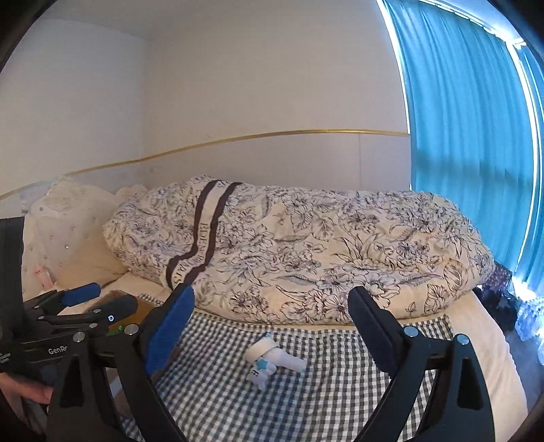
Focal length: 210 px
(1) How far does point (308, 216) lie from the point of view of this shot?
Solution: Roughly 77.8 centimeters.
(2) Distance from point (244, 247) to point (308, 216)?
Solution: Roughly 26.4 centimeters.
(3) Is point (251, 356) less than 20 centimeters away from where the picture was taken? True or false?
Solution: False.
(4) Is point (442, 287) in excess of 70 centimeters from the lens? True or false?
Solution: False.
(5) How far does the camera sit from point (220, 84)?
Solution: Roughly 115.4 centimeters.
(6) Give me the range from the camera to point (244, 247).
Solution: Roughly 78.5 centimeters.
